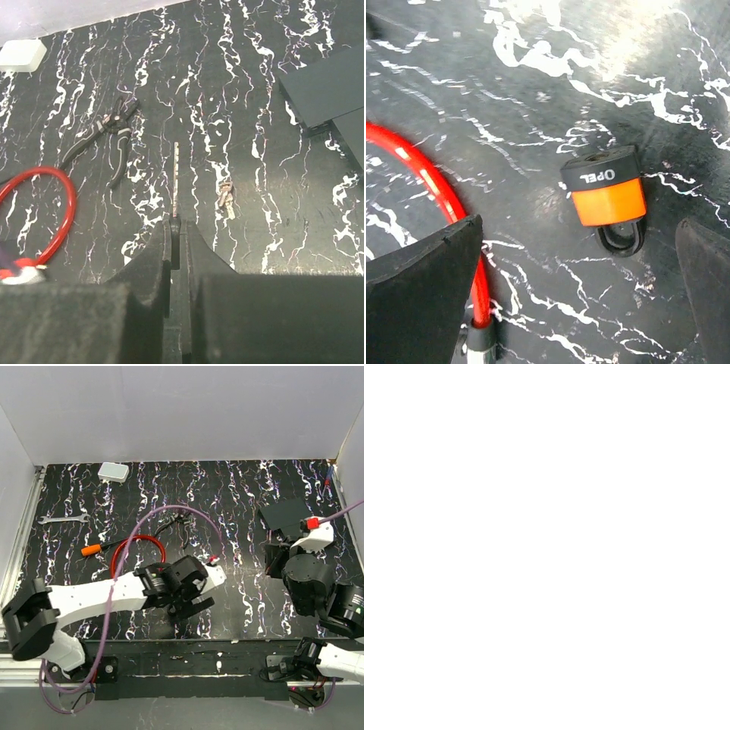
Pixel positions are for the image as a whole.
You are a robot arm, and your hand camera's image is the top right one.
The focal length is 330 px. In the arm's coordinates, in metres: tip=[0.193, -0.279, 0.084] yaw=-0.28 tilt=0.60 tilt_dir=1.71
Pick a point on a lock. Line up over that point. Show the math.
Lock: at (607, 190)
Going straight down, the gripper lands at: (600, 189)
Offset right in the picture ≈ 0.004 m
Offset up in the picture ≈ 0.000 m
Picture right, in the arm's axes = (cos(yaw), sin(yaw)) = (cos(-0.28), sin(-0.28)) = (0.961, -0.276)
Picture up, in the arm's axes = (-sin(yaw), cos(yaw)) = (0.276, 0.961)
Move = offset right × picture right + offset up × picture up = 0.004 × (0.961, -0.276) + 0.000 × (0.276, 0.961) = (0.004, -0.001) m
Target = tip + move = (0.193, -0.279) + (0.004, -0.001) = (0.197, -0.280) m
Distance to move = √(0.004² + (-0.001)²) = 0.004 m
Already lined up (within 0.02 m)? 0.004 < 0.02, so yes
